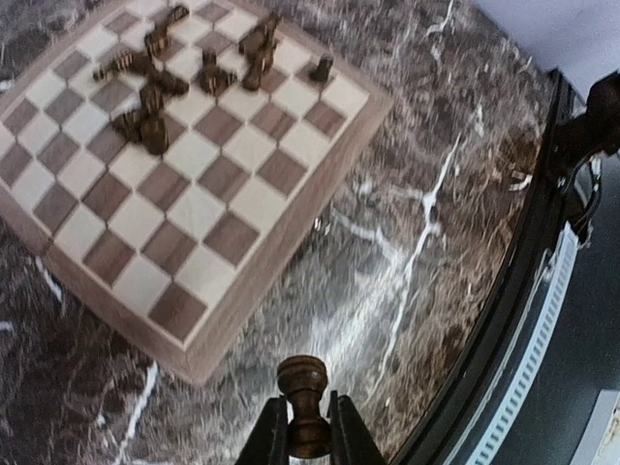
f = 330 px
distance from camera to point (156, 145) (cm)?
20.7 centimetres
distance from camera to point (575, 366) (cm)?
31.7 centimetres
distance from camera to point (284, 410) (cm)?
8.1 centimetres
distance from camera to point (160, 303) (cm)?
19.9 centimetres
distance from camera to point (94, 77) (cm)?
20.6 centimetres
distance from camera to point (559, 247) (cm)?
34.3 centimetres
